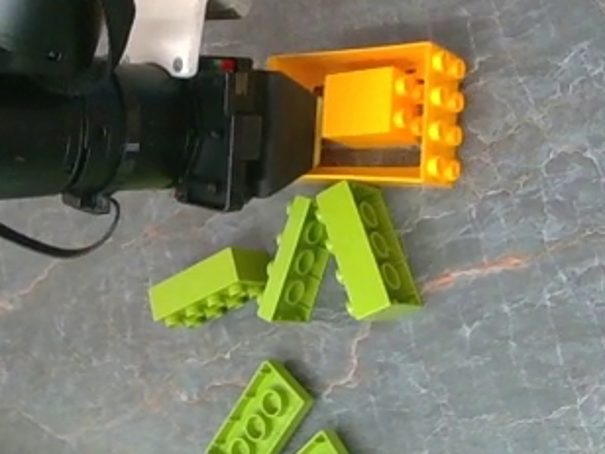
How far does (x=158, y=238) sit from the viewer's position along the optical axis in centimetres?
47.9

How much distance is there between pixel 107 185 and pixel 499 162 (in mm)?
176

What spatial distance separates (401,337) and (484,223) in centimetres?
6.7

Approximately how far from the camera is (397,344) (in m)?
0.376

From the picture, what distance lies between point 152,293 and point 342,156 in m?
0.132

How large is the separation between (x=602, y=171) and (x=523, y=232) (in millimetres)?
43

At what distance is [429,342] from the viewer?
1.203 ft

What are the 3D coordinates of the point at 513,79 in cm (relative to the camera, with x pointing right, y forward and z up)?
(9.8, 35.5, 6.9)

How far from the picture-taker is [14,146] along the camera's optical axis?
0.270 meters

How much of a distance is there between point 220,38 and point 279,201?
11.8cm

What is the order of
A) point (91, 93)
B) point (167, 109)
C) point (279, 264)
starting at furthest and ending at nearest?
1. point (279, 264)
2. point (167, 109)
3. point (91, 93)

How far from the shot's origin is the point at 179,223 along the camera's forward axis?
0.470 metres

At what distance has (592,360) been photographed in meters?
0.324

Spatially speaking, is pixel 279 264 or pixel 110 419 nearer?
pixel 279 264

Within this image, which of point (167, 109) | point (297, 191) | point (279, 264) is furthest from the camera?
point (297, 191)

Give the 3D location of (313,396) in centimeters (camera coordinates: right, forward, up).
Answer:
(0.5, 40.1, -8.4)

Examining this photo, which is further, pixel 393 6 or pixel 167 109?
pixel 393 6

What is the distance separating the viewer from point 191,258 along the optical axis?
46.1cm

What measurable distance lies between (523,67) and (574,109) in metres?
0.032

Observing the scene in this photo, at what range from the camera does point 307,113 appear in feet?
1.220

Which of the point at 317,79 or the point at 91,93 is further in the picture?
the point at 317,79

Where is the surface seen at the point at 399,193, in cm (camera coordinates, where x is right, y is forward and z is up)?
(4.8, 38.4, 1.7)

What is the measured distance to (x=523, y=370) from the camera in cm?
34.0
